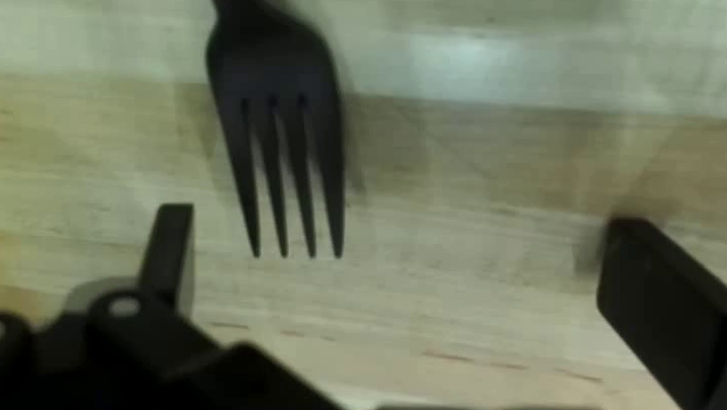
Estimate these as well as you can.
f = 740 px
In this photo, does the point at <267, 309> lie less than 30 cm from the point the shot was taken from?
yes

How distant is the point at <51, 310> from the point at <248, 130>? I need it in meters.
approximately 0.109 m

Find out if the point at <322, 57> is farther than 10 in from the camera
no

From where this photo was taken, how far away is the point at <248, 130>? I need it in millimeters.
approximately 148 mm

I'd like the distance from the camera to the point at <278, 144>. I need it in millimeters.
approximately 152 mm

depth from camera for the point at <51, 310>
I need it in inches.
approximately 8.5 in

